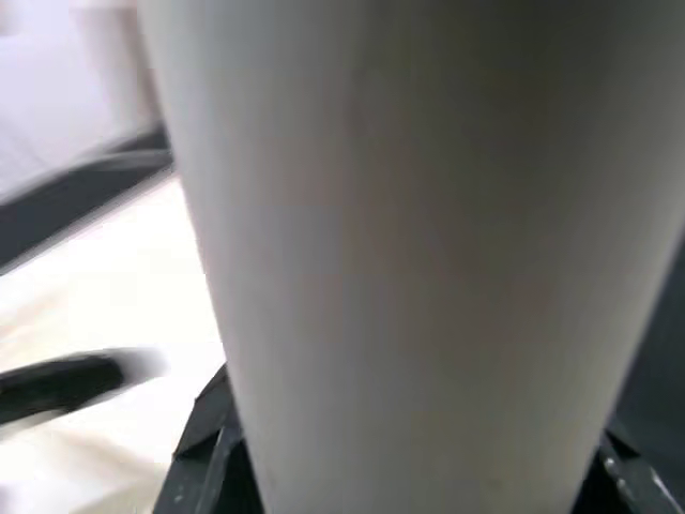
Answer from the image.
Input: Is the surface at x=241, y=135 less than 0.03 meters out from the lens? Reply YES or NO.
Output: NO
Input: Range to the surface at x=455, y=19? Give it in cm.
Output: 3.5 centimeters
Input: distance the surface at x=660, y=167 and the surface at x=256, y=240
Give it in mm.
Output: 40 millimeters
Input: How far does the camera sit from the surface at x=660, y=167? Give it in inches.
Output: 1.6 inches
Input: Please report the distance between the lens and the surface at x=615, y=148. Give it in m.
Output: 0.040 meters
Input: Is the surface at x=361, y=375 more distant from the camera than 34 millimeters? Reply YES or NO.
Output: YES
